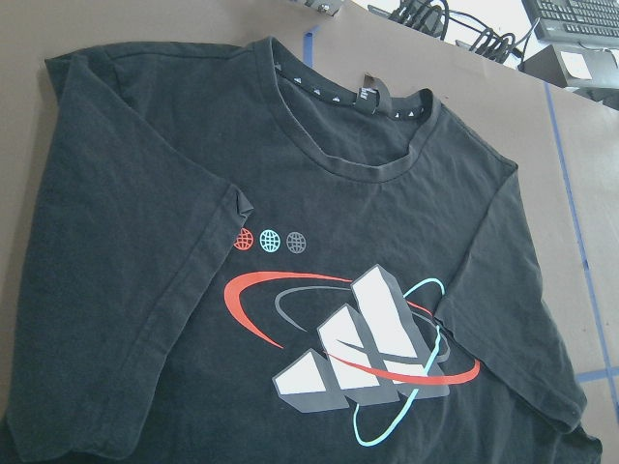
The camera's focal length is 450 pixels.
Am I right that the surface at <411, 266> is closer to the camera than the surface at <110, 232>, or not? No
Am I right that the surface at <532, 19> is closer to the camera than the surface at <107, 15>, or not? No
What's the depth of the surface at <348, 308> in this frame? The surface at <348, 308> lies at roughly 14.6 in from the camera.
depth of the surface at <206, 67> The z-distance from the camera to the surface at <206, 67> is 14.2 in.
